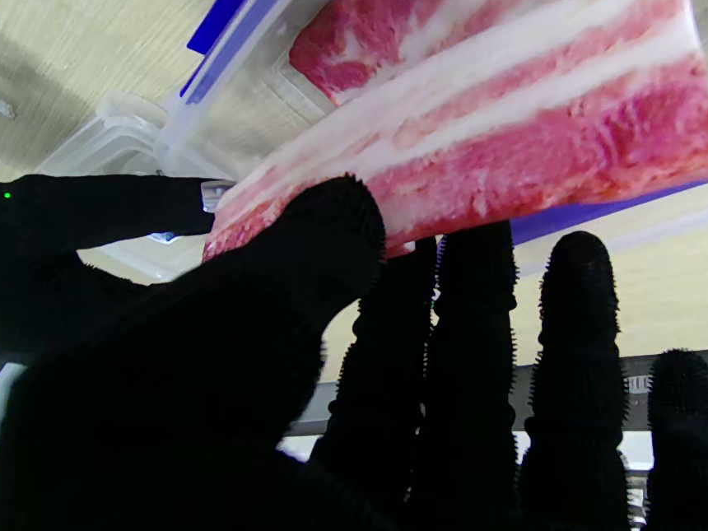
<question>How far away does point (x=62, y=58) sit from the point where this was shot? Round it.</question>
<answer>Looks like 10 inches.</answer>
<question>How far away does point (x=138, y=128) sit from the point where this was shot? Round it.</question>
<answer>Looks like 11 inches.</answer>
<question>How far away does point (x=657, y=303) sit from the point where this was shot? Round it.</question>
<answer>Looks like 12 inches.</answer>
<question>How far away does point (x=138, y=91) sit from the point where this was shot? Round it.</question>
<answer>Looks like 10 inches.</answer>
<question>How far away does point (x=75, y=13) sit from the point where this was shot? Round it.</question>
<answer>Looks like 9 inches.</answer>
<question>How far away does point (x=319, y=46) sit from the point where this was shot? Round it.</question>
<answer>Looks like 8 inches.</answer>
